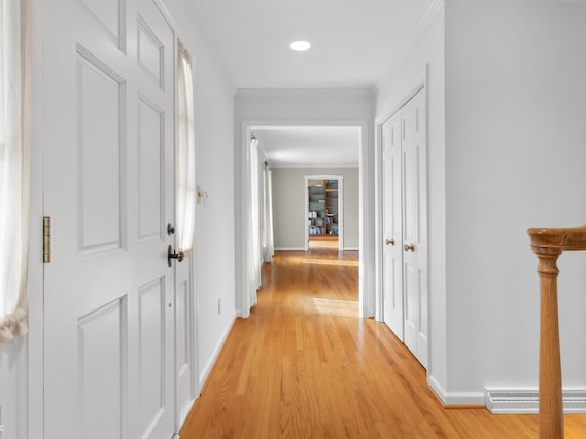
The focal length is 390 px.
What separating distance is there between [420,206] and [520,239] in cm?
73

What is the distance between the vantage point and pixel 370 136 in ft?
13.8

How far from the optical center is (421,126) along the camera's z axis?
9.30 feet

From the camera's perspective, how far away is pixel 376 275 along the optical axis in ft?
13.6

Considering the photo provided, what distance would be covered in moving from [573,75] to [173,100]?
2349mm

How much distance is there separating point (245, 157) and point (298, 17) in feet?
5.92

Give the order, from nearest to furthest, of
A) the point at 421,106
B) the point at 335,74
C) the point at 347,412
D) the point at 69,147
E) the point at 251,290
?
the point at 69,147 → the point at 347,412 → the point at 421,106 → the point at 335,74 → the point at 251,290

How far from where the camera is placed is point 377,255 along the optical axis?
4118 mm

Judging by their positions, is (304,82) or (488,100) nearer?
(488,100)

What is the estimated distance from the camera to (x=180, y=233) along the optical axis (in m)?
2.09

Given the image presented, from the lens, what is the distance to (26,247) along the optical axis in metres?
0.85

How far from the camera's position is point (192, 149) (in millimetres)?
2263

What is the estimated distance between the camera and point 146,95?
1.58m

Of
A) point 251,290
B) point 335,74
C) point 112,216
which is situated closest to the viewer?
point 112,216

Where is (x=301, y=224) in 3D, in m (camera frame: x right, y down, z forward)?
(0.23, 0.15, 11.12)

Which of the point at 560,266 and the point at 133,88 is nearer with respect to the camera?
the point at 133,88

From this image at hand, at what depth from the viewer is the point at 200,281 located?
2574 mm

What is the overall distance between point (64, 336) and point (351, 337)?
9.57ft

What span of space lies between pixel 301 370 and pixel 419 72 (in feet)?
7.54

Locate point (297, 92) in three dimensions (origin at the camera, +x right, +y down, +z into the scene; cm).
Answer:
(4, -136, 417)

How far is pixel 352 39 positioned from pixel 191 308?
233cm

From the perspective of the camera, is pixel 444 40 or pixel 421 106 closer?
pixel 444 40

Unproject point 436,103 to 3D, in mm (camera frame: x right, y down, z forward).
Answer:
(904, -736, 2481)
